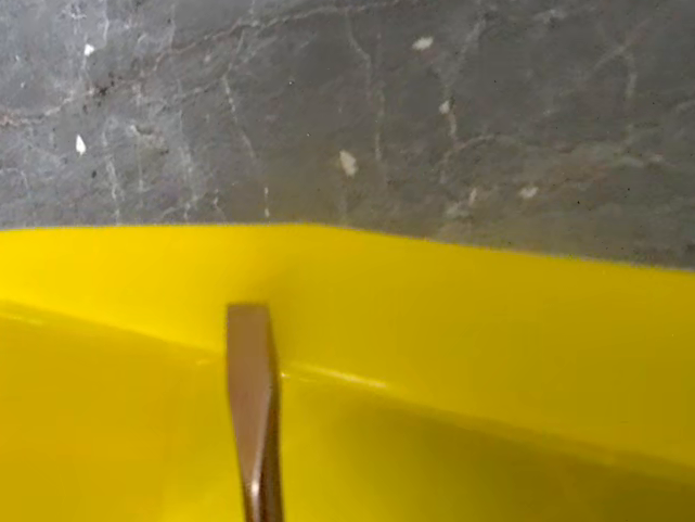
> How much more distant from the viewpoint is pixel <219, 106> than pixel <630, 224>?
0.023 m
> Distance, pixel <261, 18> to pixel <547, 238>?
0.077 m
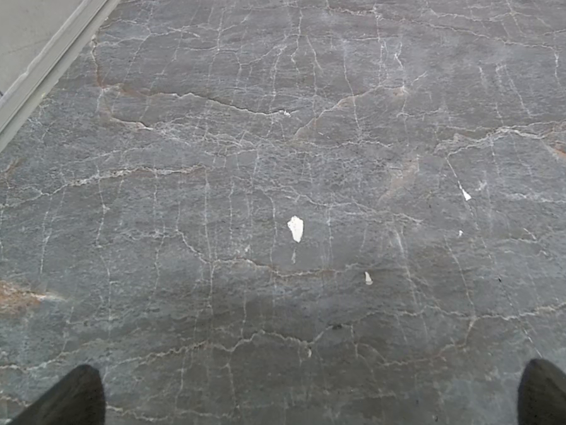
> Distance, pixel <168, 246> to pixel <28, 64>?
0.208 m
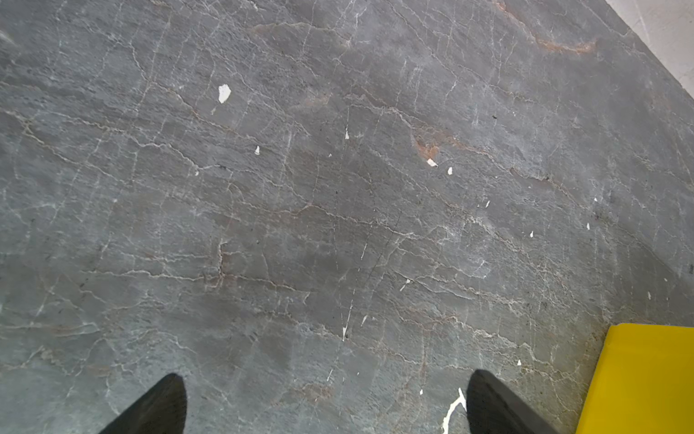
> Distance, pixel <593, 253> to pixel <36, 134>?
0.341 m
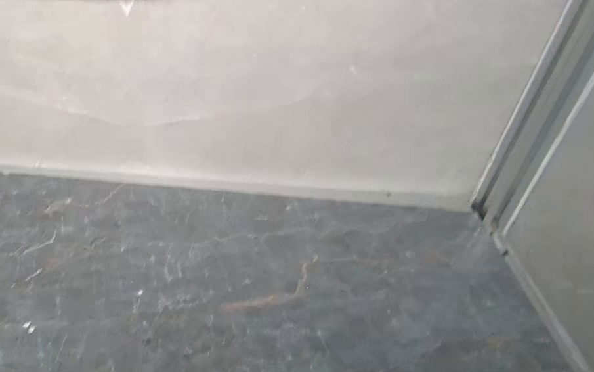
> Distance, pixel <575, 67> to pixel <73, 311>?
0.543 m
